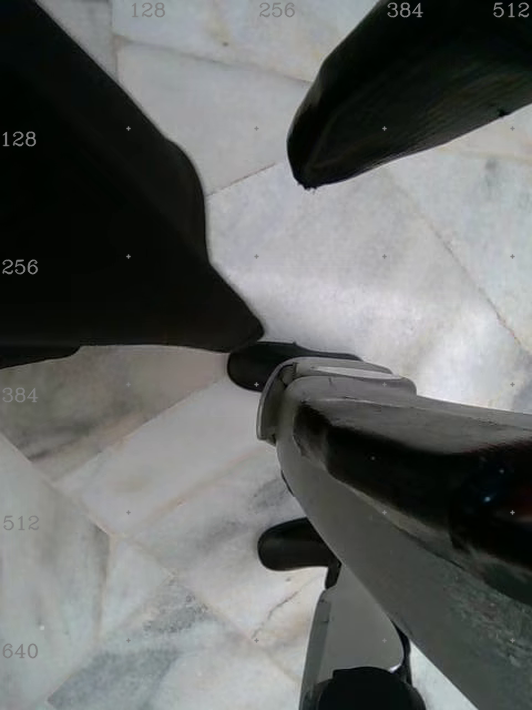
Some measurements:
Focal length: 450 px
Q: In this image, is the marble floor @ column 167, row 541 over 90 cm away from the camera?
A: no
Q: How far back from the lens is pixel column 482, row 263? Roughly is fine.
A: 65 cm
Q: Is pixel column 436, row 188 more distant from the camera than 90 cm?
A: no
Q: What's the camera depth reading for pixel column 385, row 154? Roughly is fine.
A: 9 cm
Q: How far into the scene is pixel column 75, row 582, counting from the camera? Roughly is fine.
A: 64 cm
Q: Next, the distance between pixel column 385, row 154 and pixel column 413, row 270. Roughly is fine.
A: 58 cm
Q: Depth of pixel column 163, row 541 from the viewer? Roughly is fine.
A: 64 cm
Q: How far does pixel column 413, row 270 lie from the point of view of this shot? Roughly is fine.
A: 64 cm
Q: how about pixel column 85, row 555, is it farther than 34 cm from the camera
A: yes
